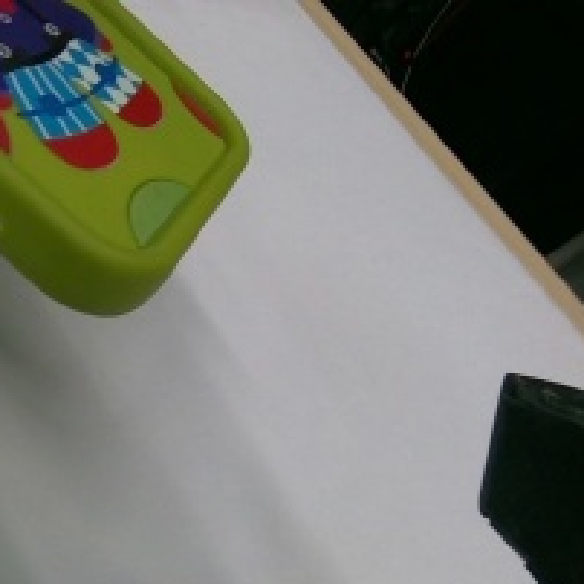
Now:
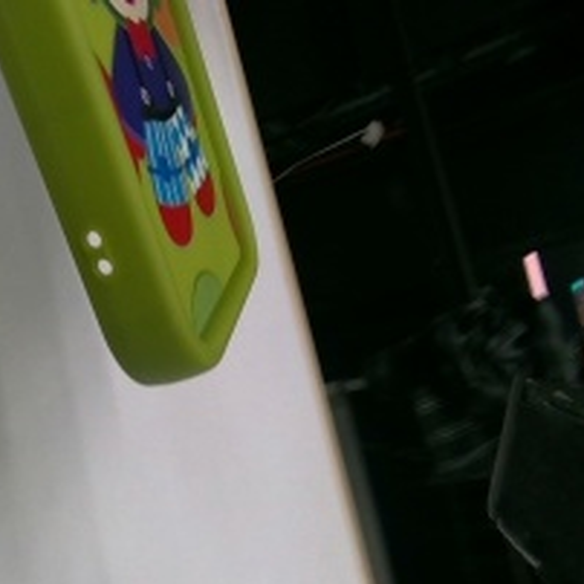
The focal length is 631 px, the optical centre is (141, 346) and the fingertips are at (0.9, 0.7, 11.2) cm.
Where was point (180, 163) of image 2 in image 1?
[83, 92]
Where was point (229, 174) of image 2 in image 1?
[181, 75]
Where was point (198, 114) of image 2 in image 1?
[112, 35]
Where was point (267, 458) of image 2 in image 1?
[461, 340]
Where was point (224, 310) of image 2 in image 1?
[188, 209]
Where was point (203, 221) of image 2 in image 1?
[140, 133]
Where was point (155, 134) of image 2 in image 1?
[28, 79]
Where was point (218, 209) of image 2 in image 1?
[170, 114]
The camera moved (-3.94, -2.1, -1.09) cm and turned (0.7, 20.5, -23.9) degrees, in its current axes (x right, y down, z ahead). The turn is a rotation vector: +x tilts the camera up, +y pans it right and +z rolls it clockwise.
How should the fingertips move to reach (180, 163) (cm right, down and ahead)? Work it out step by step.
Same point in image 1: (83, 92)
Lens distortion: small
Corrected for the turn = (83, 92) rotated by (-0.7, -20.5, 23.9) degrees = (-35, 33)
Parallax in x = -35 - 180 = -215 px
Pixels from centre = -35 - 141 = -176 px
Depth = (focal length * move right - pixels from centre * move ahead) / parallax = (631 * (-3.94) - (-176) * (-1.09)) / (-215) = (-2486.14 - 191.84) / (-215) = -2677.98 / (-215) = 12.5 cm
Right of the camera = (x - centre x) * depth / focal length = (180 - 141) * 12.5 / 631 = 0.8 cm
Down from the camera = (y - centre y) * depth / focal length = (163 - 346) * 12.5 / 631 = -3.6 cm
From the fingertips = (right, down, depth) - fingertips = (0.8, -3.6, 12.5) - (0.9, 0.7, 11.2) = (-0.1, -4.3, 1.3) cm
Would the fingertips close on that exact spot? no
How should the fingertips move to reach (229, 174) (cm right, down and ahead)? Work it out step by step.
Same point in image 1: (181, 75)
Lens distortion: small
Corrected for the turn = (181, 75) rotated by (-0.7, -20.5, 23.9) degrees = (65, 74)
Parallax in x = 65 - 229 = -164 px
Pixels from centre = 65 - 141 = -76 px
Depth = (focal length * move right - pixels from centre * move ahead) / parallax = (631 * (-3.94) - (-76) * (-1.09)) / (-164) = (-2486.14 - 82.84) / (-164) = -2568.98 / (-164) = 15.7 cm
Right of the camera = (x - centre x) * depth / focal length = (229 - 141) * 15.7 / 631 = 2.2 cm
Down from the camera = (y - centre y) * depth / focal length = (174 - 346) * 15.7 / 631 = -4.3 cm
From the fingertips = (right, down, depth) - fingertips = (2.2, -4.3, 15.7) - (0.9, 0.7, 11.2) = (1.3, -5.0, 4.5) cm
Would the fingertips close on that exact spot? no
